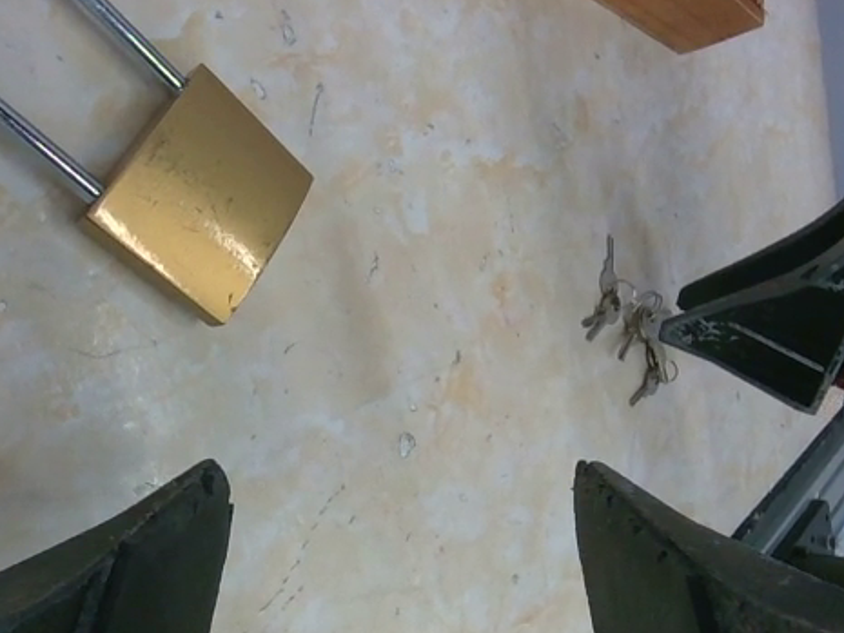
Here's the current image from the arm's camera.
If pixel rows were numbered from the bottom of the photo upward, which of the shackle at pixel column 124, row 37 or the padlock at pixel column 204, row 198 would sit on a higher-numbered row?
the shackle
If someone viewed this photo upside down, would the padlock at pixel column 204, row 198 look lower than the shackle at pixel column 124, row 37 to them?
no
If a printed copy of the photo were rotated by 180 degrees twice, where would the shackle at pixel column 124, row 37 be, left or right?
left
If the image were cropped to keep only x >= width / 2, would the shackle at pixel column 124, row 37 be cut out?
yes
